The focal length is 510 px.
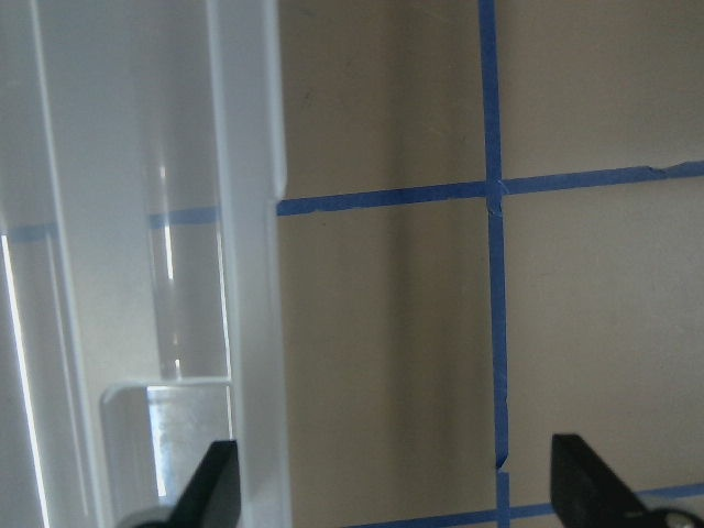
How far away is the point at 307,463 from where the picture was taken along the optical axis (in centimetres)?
36.1

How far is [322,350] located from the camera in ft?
1.133

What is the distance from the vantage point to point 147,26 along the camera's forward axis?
30.1 cm

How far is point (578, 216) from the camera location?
33.6 centimetres

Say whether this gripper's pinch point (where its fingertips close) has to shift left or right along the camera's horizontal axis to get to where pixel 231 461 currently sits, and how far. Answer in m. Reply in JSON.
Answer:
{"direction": "left", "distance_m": 0.044}

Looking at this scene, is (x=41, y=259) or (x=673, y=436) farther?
(x=673, y=436)

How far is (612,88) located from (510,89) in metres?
0.065

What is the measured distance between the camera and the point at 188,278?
13.05 inches

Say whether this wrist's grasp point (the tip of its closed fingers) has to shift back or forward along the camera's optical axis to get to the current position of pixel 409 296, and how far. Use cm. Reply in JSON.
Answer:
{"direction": "forward", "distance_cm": 18.1}

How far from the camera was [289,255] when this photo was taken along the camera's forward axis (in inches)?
13.07

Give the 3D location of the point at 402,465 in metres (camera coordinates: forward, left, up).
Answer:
(0.365, -0.034, -0.144)

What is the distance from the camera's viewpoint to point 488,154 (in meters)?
0.325

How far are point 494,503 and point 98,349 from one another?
0.298 m

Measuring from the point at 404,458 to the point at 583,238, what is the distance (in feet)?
0.641

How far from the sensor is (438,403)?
35.7 centimetres

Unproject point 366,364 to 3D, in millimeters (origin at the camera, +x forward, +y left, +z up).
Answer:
(349, -9, -69)

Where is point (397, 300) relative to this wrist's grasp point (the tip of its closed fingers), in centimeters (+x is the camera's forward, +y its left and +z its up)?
(18.1, -1.7, 3.3)

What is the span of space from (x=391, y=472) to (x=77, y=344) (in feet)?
0.758

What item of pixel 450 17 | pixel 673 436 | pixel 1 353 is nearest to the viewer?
pixel 450 17

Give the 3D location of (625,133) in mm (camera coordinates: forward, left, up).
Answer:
(327, -173, 84)

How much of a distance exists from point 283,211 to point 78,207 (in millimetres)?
127

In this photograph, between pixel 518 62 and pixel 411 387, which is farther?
pixel 411 387

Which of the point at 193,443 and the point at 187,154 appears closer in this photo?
the point at 187,154

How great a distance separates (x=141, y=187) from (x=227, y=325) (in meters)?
0.103

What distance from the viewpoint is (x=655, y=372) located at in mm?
360

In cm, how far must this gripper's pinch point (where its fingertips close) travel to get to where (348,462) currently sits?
21.9

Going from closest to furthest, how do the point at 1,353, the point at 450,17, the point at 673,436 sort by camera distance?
1. the point at 450,17
2. the point at 1,353
3. the point at 673,436
